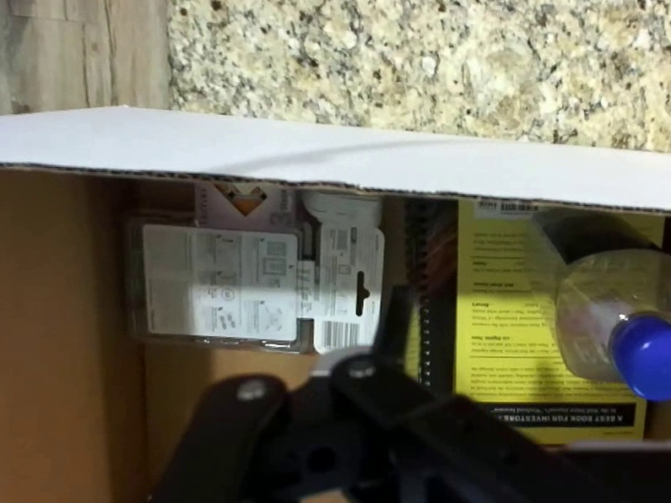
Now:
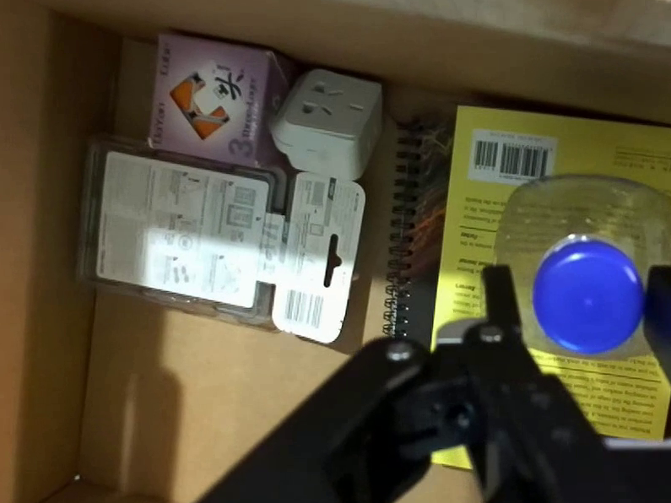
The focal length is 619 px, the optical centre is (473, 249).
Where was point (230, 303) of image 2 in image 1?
[275, 339]
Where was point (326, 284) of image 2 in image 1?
[358, 313]
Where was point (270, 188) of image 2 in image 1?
[299, 240]
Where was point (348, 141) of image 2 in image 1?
[372, 202]
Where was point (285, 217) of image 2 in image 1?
[315, 262]
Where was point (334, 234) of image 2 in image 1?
[360, 271]
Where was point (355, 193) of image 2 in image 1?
[375, 236]
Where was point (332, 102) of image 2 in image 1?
hidden
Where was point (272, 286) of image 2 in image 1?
[310, 320]
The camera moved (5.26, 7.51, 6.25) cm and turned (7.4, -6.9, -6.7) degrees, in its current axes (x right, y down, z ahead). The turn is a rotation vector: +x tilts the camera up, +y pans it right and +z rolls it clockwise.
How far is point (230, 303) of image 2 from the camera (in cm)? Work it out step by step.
Match in image 1: (275, 339)
Lens distortion: small
With the camera's turn undone = (275, 339) rotated by (-7.4, 6.9, 6.7) degrees = (337, 399)
Disparity in x = 337 − 230 = 107 px
Pixels from centre = 337 − 473 = -136 px
Depth = (focal length × move right − pixels from centre × move ahead) ÷ disparity = (619 × 5.26 − (-136) × 6.25) ÷ 107 = (3255.94 − (-850)) ÷ 107 = 4105.94 ÷ 107 = 38.4 cm
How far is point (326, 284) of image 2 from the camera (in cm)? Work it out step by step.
Match in image 1: (358, 313)
Lens distortion: small
With the camera's turn undone = (358, 313) rotated by (-7.4, 6.9, 6.7) degrees = (421, 384)
Disparity in y = 384 − 284 = 100 px
Pixels from centre = 384 − 249 = 135 px
Depth = (focal length × move down − pixels from centre × move ahead) ÷ disparity = (619 × 7.51 − 135 × 6.25) ÷ 100 = (4648.69 − 843.75) ÷ 100 = 3804.94 ÷ 100 = 38.0 cm
